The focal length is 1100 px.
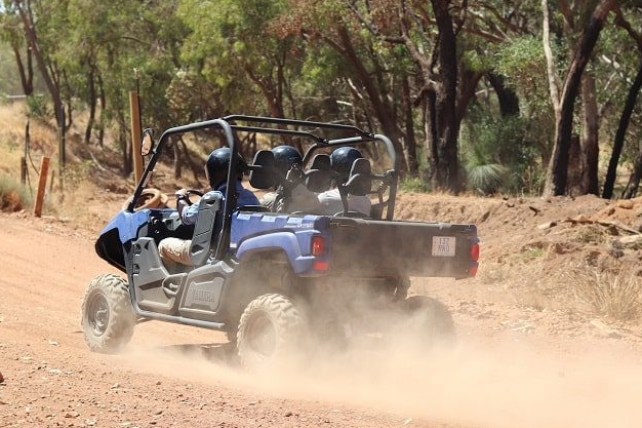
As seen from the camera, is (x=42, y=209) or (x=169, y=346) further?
(x=42, y=209)

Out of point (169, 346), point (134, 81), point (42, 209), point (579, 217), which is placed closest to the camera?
point (169, 346)

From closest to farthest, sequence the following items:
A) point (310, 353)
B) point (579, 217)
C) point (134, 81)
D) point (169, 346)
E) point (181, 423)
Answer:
point (181, 423), point (310, 353), point (169, 346), point (579, 217), point (134, 81)

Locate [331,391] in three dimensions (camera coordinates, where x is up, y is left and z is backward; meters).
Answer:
(-1.20, -0.07, -7.42)

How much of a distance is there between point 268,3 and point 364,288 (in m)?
25.3

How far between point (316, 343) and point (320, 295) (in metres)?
0.52

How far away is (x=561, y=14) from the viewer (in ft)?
92.4

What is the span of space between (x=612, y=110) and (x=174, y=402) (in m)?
29.2

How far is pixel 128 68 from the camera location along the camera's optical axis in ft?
140

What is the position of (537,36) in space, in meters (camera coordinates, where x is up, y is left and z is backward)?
(4.55, -5.56, -28.08)

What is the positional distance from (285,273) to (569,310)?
16.0 feet

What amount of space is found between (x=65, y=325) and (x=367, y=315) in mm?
3344

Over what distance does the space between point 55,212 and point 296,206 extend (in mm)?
14176

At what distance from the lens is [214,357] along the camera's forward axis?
351 inches

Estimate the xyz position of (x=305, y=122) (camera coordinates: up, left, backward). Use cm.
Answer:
(71, 12, -860)

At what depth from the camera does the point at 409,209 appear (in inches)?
935

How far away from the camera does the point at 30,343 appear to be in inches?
328

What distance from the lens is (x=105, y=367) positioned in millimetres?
7627

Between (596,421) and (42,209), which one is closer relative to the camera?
(596,421)

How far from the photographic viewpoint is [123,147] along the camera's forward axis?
4489 centimetres

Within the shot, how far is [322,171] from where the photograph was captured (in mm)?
8297

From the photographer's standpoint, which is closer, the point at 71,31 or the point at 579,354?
the point at 579,354

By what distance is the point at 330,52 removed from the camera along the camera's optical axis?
33523 mm
